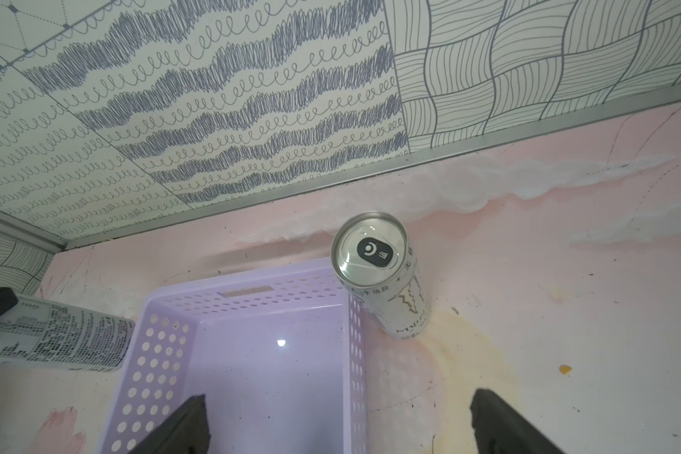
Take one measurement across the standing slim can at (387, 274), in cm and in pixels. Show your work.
True size ≈ 4.7 cm
Opposite edges: (347, 288), (416, 265)
Size in pixels = √((416 − 347)² + (288 − 265)²) = 73 px
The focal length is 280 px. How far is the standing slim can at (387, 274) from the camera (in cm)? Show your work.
Distance = focal length × true size / size in pixels = 280 × 4.7 / 73 = 18.0 cm
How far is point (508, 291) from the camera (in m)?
0.282
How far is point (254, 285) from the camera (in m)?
0.300
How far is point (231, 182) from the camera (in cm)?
48.2
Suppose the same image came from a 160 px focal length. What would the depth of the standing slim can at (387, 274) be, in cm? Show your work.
Distance = focal length × true size / size in pixels = 160 × 4.7 / 73 = 10.3 cm
